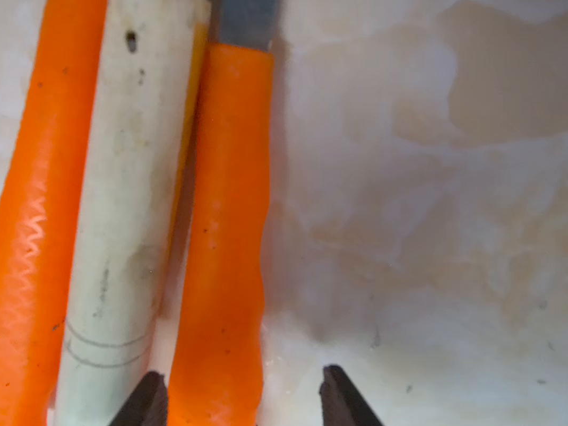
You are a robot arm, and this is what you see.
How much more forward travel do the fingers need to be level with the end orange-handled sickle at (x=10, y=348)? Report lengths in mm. 6 millimeters along the approach axis.
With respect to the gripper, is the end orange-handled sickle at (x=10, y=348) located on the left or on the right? From what I can see, left.
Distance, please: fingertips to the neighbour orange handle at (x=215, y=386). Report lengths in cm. The gap is 0.9 centimeters.
